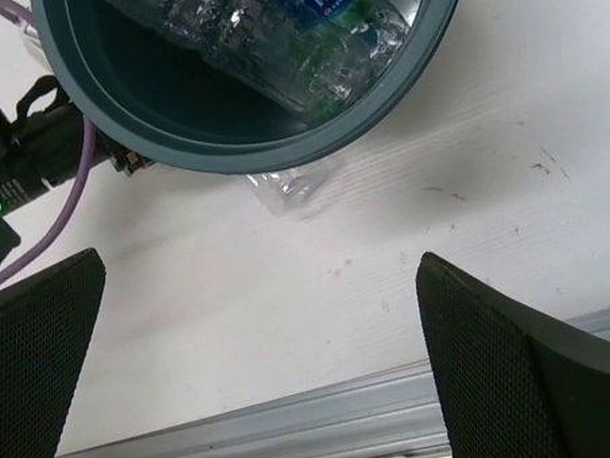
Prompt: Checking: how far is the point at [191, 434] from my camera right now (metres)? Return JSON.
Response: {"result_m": 0.583}

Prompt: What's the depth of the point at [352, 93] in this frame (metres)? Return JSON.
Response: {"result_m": 0.330}

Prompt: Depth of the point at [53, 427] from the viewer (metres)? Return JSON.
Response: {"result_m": 0.119}

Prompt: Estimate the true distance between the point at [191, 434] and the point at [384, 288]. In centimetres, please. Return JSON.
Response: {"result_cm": 27.5}

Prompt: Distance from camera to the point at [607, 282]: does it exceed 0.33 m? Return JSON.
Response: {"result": true}

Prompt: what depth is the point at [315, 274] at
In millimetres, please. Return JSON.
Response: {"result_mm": 511}

